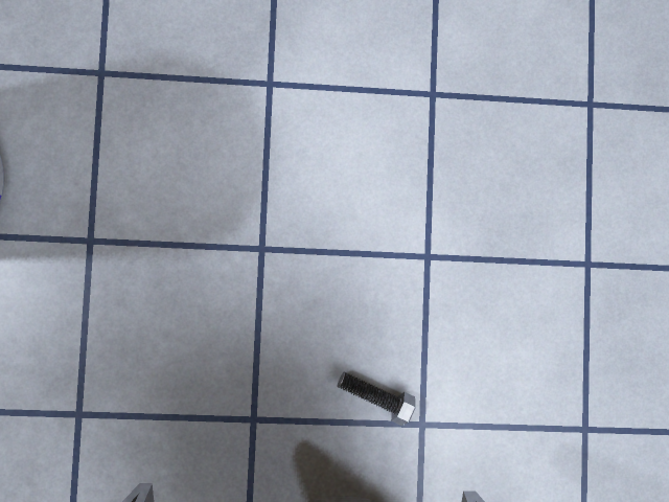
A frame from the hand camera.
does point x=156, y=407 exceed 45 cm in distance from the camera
No.
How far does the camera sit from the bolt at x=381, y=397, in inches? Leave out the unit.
7.6
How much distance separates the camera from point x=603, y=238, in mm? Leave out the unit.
212
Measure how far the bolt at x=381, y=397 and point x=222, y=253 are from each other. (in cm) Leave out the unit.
7.3
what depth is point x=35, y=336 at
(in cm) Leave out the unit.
18.9
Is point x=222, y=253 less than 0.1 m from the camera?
No.
